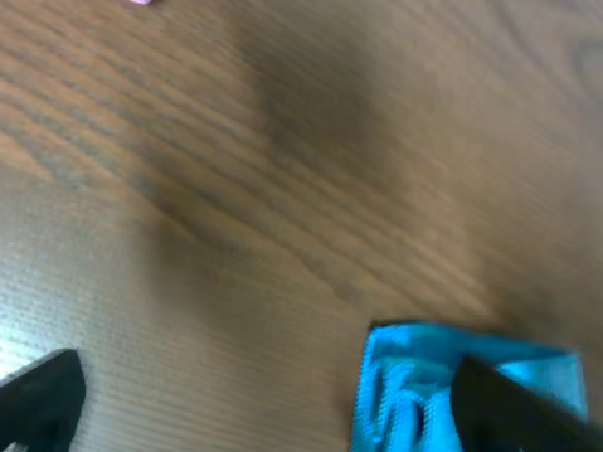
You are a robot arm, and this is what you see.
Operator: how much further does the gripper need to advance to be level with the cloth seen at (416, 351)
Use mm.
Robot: 117
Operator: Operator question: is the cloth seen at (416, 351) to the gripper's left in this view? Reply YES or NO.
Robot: NO
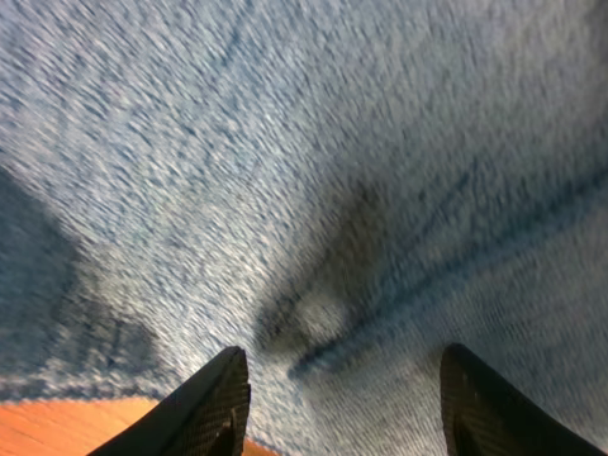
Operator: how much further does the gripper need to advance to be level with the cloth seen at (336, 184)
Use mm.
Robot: 14
